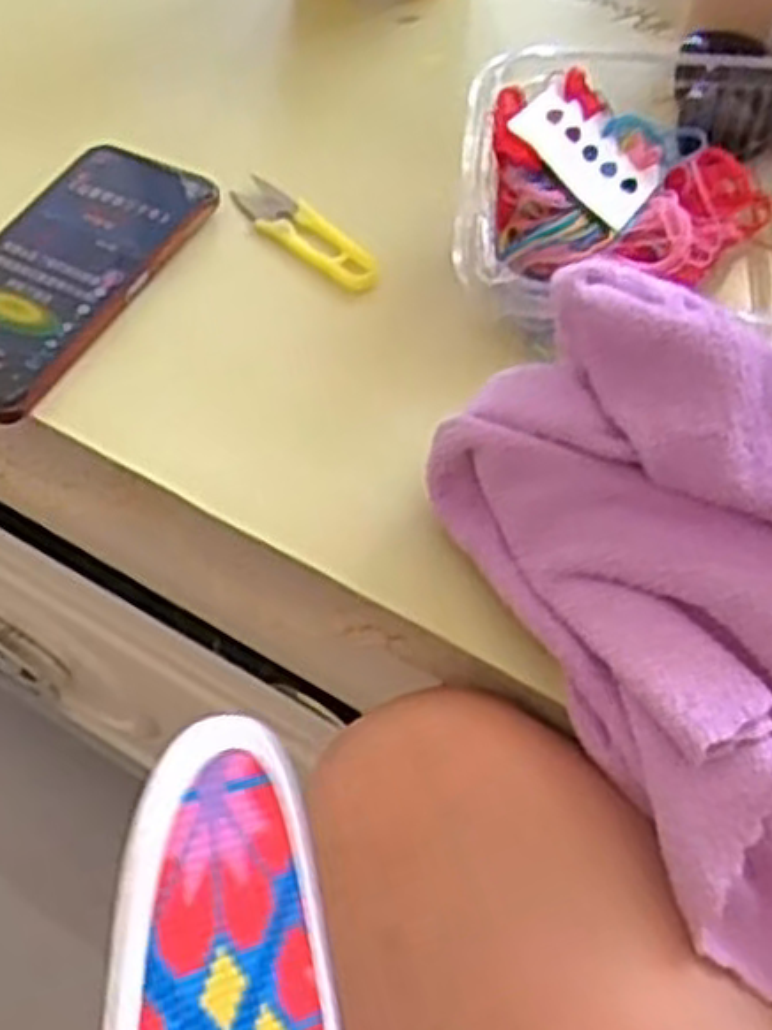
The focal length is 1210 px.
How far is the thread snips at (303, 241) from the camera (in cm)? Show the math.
Endpoints: (233, 189), (375, 283)
Real span ≈ 7.9 cm
Span in pixels = sqrt((375 - 233)^2 + (283 - 189)^2) = 170 px
Distance = focal length * real span / span in pixels = 1210 * 7.9 / 170 = 56.2 cm
